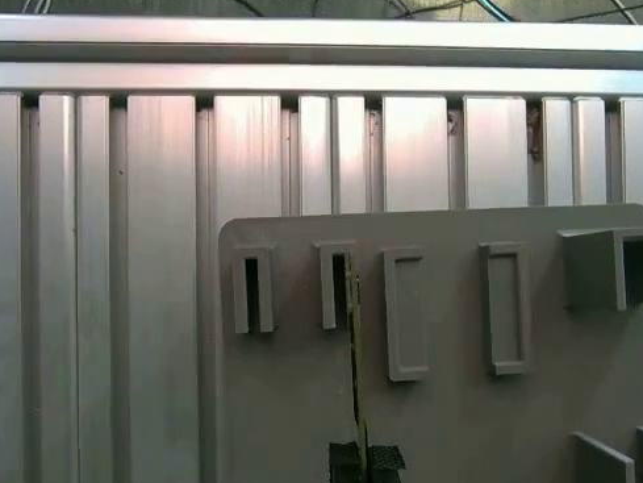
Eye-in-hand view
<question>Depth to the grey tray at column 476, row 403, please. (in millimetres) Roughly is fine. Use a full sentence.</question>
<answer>The grey tray at column 476, row 403 lies at roughly 235 mm from the camera.</answer>
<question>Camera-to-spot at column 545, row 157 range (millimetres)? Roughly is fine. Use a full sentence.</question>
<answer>Looking through the camera, the spot at column 545, row 157 is about 253 mm away.</answer>
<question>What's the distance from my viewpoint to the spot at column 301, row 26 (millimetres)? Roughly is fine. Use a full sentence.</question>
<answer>The distance from the camera to the spot at column 301, row 26 is 250 mm.</answer>
